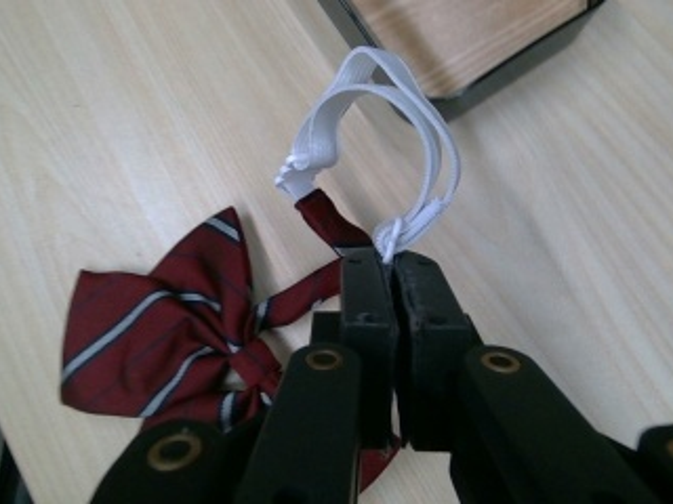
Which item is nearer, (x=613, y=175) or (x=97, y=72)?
(x=613, y=175)

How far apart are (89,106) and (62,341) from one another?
114 millimetres

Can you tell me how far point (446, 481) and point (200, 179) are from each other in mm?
173

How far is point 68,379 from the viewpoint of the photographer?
0.662 ft

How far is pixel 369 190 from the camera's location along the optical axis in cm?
20.7

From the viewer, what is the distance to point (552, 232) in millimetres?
198

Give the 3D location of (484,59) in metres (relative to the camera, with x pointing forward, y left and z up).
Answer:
(0.199, -0.065, 0.085)

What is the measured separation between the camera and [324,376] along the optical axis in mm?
66

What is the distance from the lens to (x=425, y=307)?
0.08 m

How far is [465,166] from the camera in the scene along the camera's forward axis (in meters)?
0.20

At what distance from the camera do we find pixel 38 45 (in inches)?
9.05

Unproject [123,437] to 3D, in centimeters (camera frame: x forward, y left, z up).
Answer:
(20.4, 9.6, -8.3)

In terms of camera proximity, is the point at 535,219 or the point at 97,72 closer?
the point at 535,219

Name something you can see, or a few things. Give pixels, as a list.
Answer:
- red striped bow tie (169, 339)

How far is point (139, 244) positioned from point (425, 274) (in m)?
0.16

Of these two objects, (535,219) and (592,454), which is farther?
(535,219)

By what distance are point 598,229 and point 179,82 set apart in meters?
0.20

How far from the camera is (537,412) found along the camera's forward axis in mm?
58
